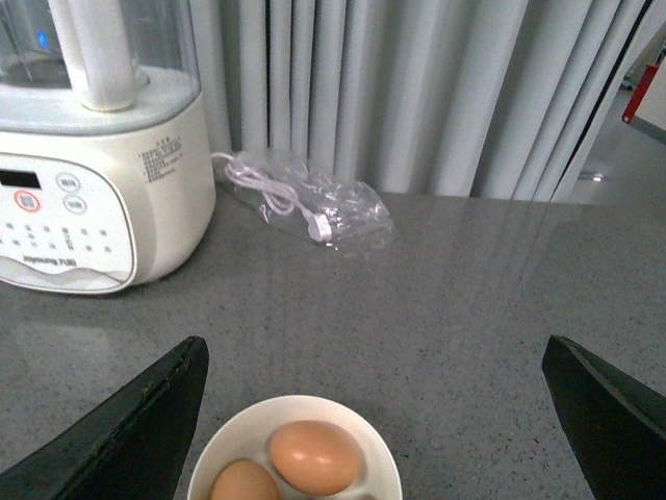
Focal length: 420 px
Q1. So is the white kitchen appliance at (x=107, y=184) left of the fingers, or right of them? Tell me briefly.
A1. Confirmed: left.

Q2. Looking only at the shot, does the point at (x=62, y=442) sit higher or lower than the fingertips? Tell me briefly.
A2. In the shot, the point at (x=62, y=442) appears lower than the fingertips.

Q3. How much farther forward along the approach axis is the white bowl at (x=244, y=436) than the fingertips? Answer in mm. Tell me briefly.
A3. 90 mm along the approach axis.

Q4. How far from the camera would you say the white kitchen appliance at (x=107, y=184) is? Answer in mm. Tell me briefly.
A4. Around 311 mm.

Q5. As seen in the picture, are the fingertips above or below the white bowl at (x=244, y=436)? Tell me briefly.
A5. In the picture, the fingertips are above the white bowl at (x=244, y=436).

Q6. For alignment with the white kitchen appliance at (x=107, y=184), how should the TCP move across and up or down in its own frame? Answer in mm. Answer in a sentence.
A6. Go 180 mm left and 40 mm down.

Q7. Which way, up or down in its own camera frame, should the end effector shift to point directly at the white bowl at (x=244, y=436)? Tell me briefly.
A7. Direction: down.

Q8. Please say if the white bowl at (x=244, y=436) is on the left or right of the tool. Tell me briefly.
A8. Left, I think.

